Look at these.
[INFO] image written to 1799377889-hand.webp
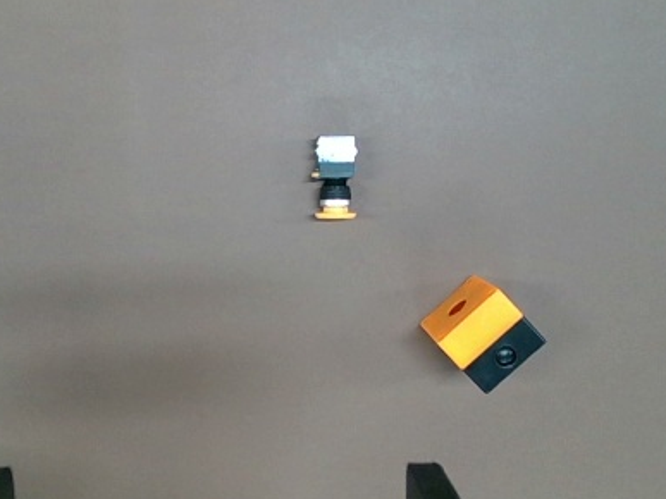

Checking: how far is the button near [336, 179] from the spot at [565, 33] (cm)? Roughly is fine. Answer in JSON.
{"value_cm": 25}
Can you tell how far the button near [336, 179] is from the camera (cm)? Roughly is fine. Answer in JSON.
{"value_cm": 62}
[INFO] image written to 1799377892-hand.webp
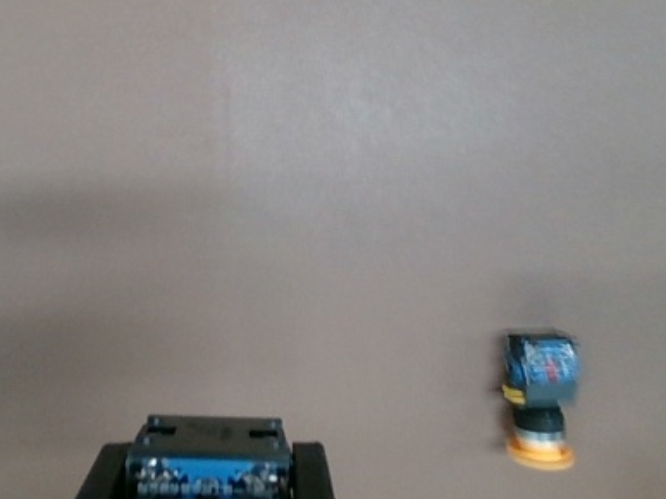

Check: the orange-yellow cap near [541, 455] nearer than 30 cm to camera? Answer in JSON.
{"value": false}
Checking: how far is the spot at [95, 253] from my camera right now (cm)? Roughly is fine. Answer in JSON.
{"value_cm": 38}
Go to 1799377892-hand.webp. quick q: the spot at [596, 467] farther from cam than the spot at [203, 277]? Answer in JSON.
{"value": true}
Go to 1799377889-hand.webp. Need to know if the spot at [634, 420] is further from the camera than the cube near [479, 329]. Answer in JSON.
{"value": true}
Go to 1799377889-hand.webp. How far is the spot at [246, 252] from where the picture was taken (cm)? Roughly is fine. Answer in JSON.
{"value_cm": 64}
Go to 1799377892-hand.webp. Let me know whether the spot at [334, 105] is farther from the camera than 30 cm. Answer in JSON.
{"value": true}
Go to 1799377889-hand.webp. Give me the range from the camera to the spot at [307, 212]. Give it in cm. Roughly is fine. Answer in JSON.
{"value_cm": 64}
